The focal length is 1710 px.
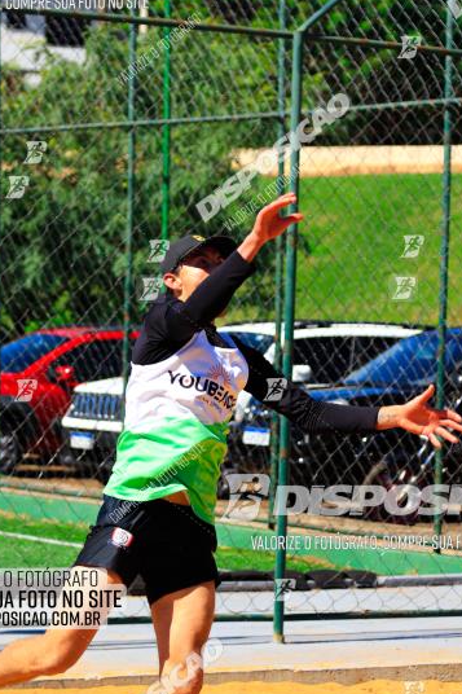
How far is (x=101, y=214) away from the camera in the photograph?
70.5 ft

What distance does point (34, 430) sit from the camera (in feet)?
57.1

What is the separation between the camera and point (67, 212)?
21.6 metres

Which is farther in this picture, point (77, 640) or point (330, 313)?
point (330, 313)

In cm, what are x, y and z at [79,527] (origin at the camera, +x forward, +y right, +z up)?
(1498, -132, -158)

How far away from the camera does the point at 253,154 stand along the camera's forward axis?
25459mm

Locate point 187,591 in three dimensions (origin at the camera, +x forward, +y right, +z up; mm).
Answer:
(5617, -144, -799)

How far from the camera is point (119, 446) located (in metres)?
5.91

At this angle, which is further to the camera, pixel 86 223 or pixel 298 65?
pixel 86 223

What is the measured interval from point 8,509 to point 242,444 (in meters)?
2.30

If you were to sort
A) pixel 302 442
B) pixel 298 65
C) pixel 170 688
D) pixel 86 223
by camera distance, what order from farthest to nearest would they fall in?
pixel 86 223 → pixel 302 442 → pixel 298 65 → pixel 170 688

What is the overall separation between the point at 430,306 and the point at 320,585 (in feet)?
69.7

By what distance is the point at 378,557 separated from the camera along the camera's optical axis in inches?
509

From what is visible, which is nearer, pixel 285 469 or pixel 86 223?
pixel 285 469

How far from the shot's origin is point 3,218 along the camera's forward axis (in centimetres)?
2188

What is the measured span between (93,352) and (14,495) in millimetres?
2782

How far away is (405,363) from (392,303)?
51.3 ft

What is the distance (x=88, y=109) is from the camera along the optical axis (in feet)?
71.4

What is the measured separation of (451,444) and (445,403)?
35 centimetres

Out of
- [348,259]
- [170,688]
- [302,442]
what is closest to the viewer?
[170,688]

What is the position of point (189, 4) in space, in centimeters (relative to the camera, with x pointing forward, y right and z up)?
(1710, -41, 343)

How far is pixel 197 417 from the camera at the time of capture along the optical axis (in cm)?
570

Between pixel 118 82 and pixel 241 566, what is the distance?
9.30 metres
